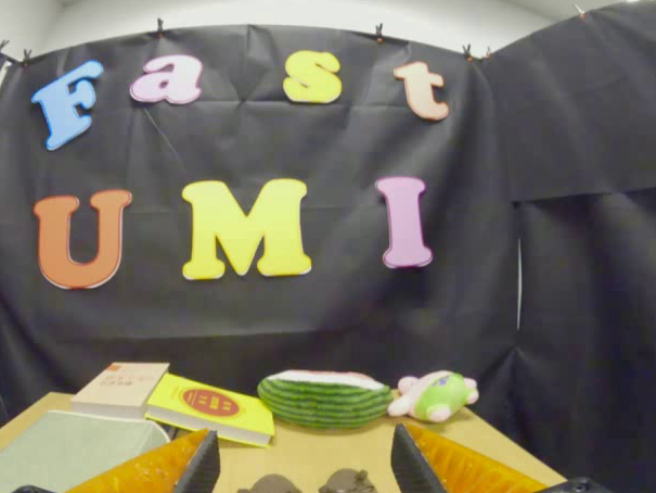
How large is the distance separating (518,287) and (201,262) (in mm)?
1035

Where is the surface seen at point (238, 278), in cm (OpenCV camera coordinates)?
(-24.7, 9.8, 95.4)

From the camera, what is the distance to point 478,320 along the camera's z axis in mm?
1086

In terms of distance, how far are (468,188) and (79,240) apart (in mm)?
1235

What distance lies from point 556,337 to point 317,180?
93.4cm

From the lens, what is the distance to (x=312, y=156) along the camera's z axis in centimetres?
104.7

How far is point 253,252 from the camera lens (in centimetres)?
97.2

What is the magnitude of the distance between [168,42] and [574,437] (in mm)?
1997

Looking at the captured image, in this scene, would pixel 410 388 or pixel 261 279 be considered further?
pixel 261 279

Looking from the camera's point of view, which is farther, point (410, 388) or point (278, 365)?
point (278, 365)

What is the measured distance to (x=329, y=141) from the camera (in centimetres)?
106.5

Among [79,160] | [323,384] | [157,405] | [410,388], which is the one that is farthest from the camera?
[79,160]

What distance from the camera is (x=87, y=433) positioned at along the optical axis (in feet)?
1.182

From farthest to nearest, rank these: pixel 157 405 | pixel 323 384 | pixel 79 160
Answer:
pixel 79 160, pixel 323 384, pixel 157 405

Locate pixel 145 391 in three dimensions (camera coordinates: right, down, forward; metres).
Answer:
(-0.370, 0.326, 0.594)

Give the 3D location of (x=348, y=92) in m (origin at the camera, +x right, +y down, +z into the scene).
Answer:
(0.076, -0.592, 1.088)

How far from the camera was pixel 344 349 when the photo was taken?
3.280 feet

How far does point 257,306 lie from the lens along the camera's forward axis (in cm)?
95.3

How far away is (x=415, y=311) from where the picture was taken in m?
1.065

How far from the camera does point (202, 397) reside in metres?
0.655

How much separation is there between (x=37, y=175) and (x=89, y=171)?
0.204m

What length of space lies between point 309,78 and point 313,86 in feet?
0.126

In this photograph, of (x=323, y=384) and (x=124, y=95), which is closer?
(x=323, y=384)
